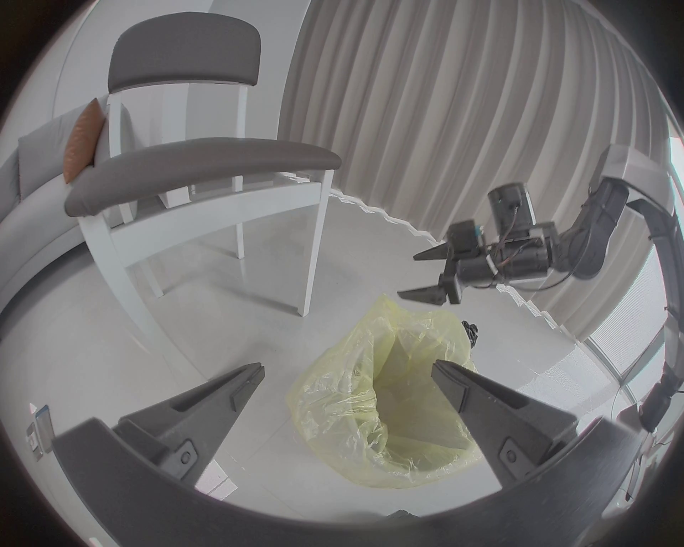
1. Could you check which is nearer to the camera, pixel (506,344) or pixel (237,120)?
Pixel (237,120)
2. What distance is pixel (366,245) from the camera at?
Roughly 86.0 cm
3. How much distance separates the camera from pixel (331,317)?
Roughly 51.9 cm
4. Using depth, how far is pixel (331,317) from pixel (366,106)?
Roughly 133.5 cm
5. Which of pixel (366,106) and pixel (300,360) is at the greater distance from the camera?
Pixel (366,106)
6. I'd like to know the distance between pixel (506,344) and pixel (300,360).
Roughly 77.9 cm
